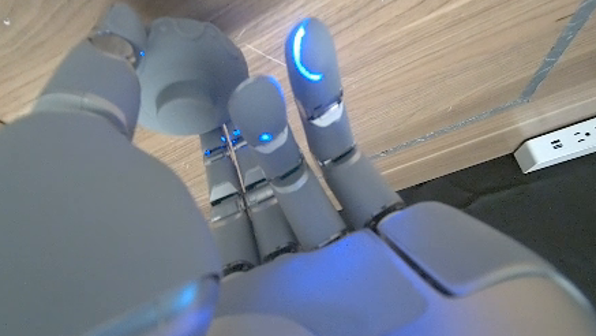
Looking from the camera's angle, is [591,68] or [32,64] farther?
[591,68]

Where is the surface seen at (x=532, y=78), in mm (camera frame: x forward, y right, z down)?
(377, 266, -93)

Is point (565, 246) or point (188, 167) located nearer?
point (188, 167)

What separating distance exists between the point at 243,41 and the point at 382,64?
0.130 metres

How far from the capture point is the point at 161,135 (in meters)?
0.280

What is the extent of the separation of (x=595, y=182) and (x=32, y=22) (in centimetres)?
81.8

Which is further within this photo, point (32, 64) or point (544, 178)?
point (544, 178)

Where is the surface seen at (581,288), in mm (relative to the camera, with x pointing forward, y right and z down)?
(557, 484, 192)

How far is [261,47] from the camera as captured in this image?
0.721 ft

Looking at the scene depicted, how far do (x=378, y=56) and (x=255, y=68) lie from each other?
105 millimetres

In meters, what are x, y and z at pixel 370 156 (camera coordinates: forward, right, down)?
(0.463, 0.105, -0.015)

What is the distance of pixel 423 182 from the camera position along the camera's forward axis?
2.264 feet

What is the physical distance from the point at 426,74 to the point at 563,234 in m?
0.497

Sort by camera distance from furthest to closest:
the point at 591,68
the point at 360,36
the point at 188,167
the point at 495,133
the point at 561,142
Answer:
the point at 561,142, the point at 495,133, the point at 591,68, the point at 188,167, the point at 360,36

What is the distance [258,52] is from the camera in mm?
224

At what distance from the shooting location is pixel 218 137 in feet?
0.495

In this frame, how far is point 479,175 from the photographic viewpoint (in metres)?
0.663

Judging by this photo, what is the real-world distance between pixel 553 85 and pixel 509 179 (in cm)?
28.3

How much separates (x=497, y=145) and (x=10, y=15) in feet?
2.187

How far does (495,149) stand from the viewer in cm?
59.7

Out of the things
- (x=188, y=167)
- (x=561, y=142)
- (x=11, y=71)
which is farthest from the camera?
(x=561, y=142)

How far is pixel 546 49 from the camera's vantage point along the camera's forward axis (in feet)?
1.081

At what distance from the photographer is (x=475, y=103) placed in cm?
39.8
